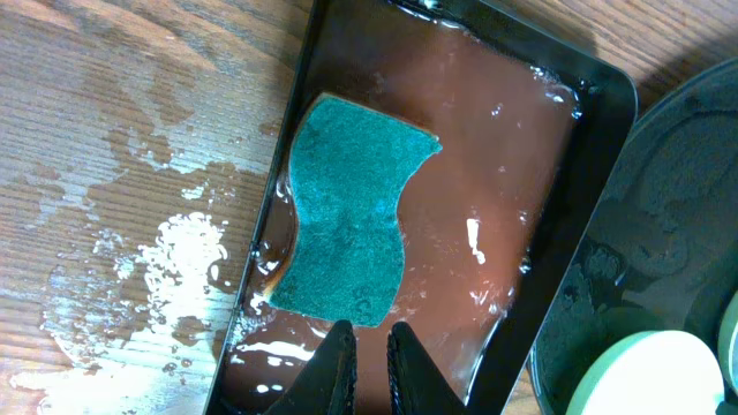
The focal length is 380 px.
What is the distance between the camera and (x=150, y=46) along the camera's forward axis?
0.584 ft

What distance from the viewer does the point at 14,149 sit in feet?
0.57

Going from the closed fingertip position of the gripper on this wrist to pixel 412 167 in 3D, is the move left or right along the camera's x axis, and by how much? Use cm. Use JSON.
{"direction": "right", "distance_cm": 2.2}

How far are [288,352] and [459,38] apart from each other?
0.21 meters

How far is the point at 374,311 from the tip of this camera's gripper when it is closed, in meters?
0.12

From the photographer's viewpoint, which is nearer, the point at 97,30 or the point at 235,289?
the point at 97,30

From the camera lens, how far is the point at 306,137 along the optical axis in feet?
0.59

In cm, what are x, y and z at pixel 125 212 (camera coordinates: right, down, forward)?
(-13.0, 0.2, 19.5)

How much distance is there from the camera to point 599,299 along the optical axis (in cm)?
29.7

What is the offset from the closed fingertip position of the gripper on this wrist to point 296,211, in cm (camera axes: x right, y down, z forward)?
(-3.8, -3.2, 10.0)

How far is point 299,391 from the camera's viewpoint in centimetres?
6.1

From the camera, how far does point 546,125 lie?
237 millimetres

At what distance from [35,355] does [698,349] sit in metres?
0.48

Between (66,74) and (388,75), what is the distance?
0.508 feet

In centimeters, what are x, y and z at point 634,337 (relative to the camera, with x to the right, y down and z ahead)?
(21.7, 10.7, 30.6)

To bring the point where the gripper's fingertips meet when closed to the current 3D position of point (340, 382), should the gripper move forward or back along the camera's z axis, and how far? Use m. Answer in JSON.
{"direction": "back", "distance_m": 0.026}

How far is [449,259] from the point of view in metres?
0.25

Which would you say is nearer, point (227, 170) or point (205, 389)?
point (227, 170)

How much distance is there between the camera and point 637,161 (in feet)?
0.88

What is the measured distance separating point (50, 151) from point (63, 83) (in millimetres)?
34

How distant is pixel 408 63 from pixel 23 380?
27.5 cm

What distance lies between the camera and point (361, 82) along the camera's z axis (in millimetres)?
203

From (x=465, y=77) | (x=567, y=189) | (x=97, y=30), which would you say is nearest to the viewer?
(x=97, y=30)

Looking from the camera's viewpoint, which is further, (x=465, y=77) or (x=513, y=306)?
(x=513, y=306)

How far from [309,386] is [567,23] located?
0.26 metres

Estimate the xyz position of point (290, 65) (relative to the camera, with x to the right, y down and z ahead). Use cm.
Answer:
(-4.3, -7.5, 19.6)

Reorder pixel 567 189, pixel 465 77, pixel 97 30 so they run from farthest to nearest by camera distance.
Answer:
pixel 567 189
pixel 465 77
pixel 97 30
